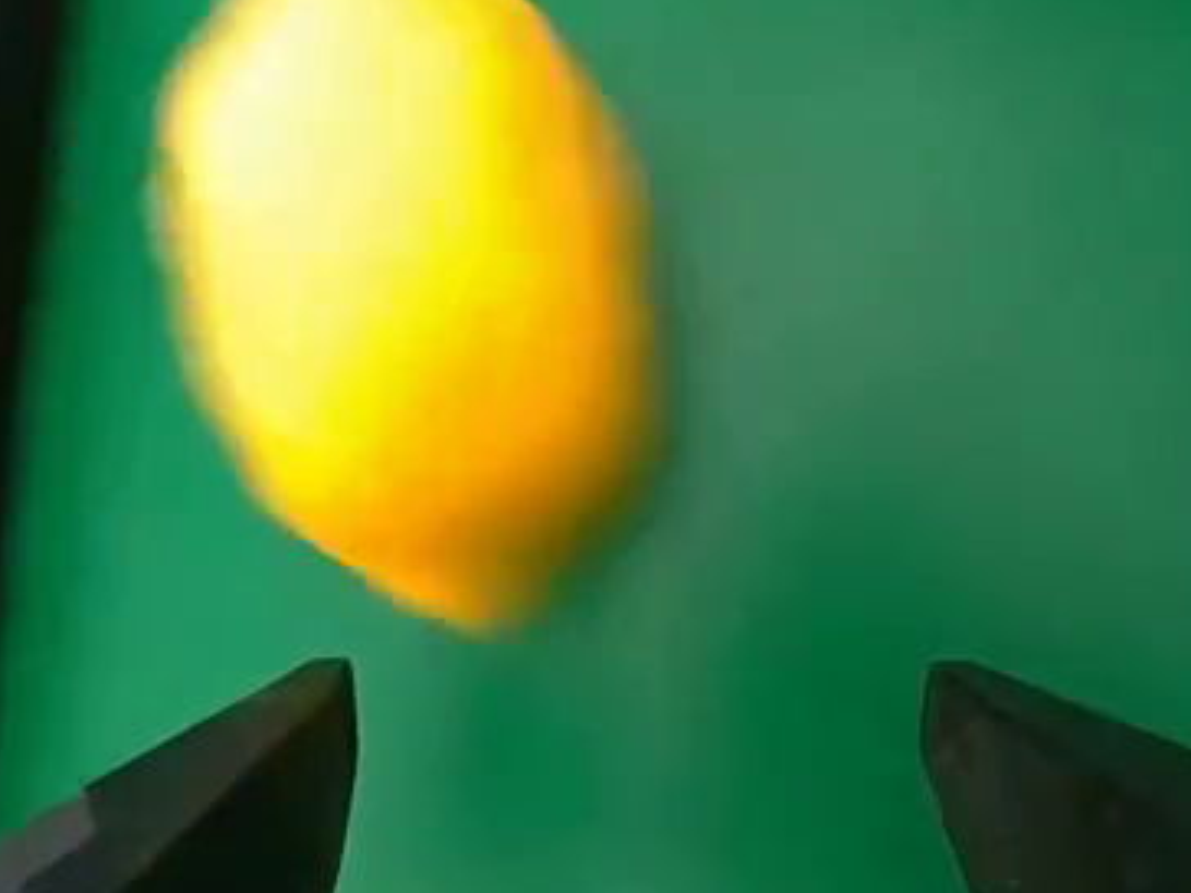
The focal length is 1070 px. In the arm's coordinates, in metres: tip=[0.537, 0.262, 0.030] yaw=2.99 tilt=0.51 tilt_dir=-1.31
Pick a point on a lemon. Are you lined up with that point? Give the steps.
Lemon: pixel (410, 266)
Where the gripper would land: (676, 715)
Offset right in the image ≈ -0.020 m
Offset up in the image ≈ 0.043 m
Image right, in the arm's axes = (cos(yaw), sin(yaw)) = (cos(2.99), sin(2.99)) = (-0.989, 0.151)
Image up, in the arm's axes = (-sin(yaw), cos(yaw)) = (-0.151, -0.989)
Move = offset right × image right + offset up × image up = -0.020 × (-0.989, 0.151) + 0.043 × (-0.151, -0.989) = (0.013, -0.046) m
Target = tip + move = (0.537, 0.262) + (0.013, -0.046) = (0.550, 0.216) m
Distance to move = √(0.013² + (-0.046)²) = 0.048 m
Lined up (within 0.02 m)? 0.048 ≥ 0.02, so no
